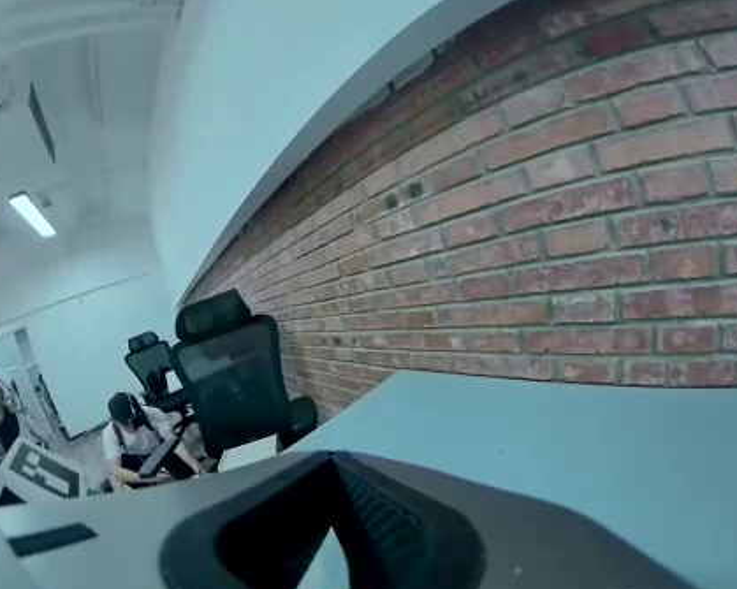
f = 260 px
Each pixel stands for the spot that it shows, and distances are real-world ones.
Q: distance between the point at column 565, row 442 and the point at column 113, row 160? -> 394.9cm
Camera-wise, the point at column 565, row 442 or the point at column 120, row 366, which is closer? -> the point at column 565, row 442
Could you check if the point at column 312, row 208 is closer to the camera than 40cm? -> no
